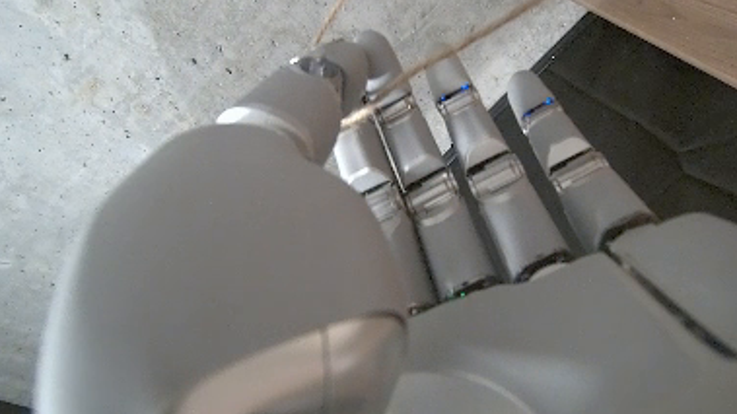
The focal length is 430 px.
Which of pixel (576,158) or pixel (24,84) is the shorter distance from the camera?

pixel (576,158)

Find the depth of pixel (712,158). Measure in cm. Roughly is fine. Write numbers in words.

forty-five centimetres

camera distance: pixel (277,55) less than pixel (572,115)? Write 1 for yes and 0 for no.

0

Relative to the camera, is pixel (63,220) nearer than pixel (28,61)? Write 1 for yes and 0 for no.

0

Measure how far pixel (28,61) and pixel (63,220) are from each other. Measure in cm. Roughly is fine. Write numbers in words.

thirty centimetres

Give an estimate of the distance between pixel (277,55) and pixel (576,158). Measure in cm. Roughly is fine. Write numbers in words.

seventy-six centimetres

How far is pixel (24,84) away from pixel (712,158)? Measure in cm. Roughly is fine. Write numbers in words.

one hundred two centimetres

